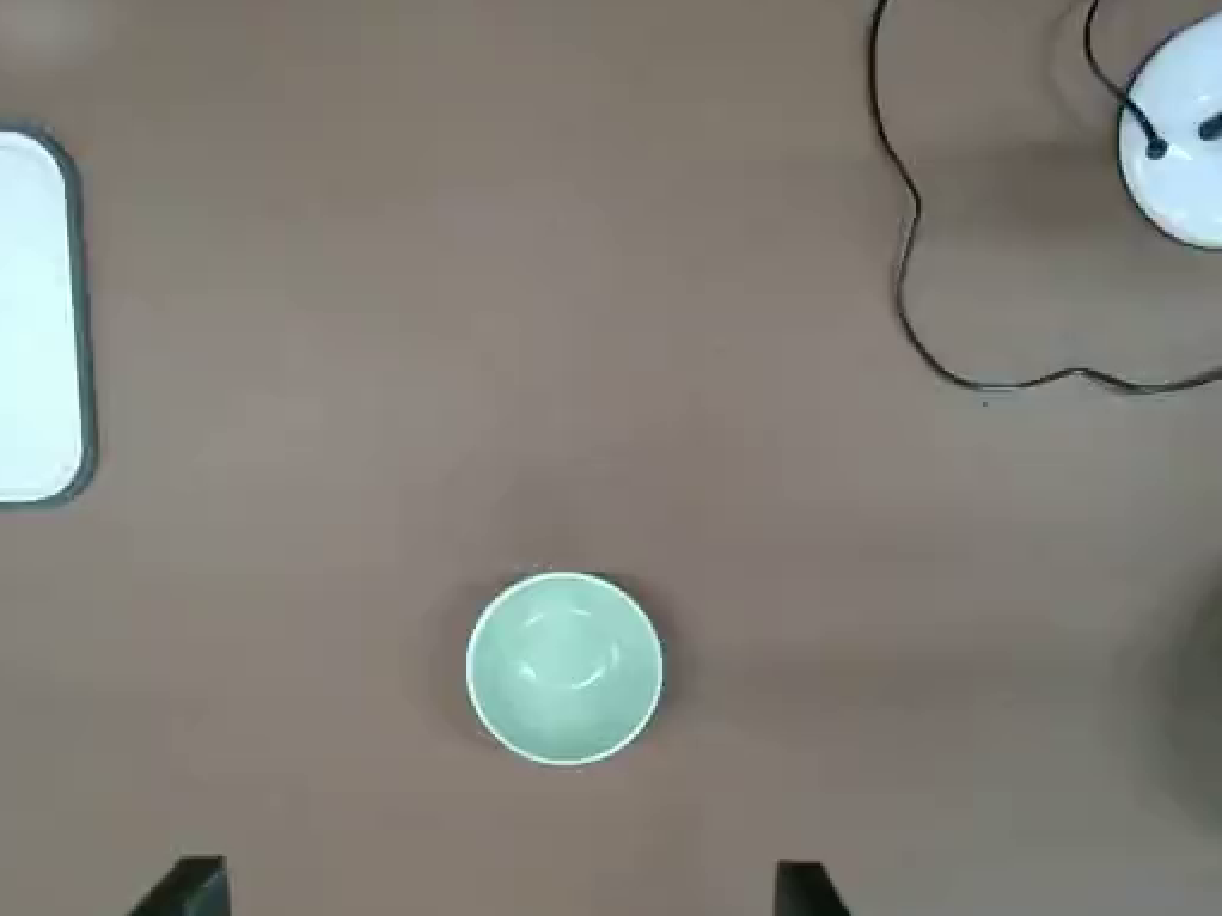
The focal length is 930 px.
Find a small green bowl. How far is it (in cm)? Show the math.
Pixel: (565, 670)
Edges: (465, 669), (663, 669)
Size in pixels = 663 - 465 = 198 px
Real size ≈ 12.5 cm
Distance from the camera = focal length * real size / size in pixels = 930 * 12.5 / 198 = 58.7 cm
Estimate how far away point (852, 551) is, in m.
0.608
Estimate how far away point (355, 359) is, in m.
0.610
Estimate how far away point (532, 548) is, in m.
0.619
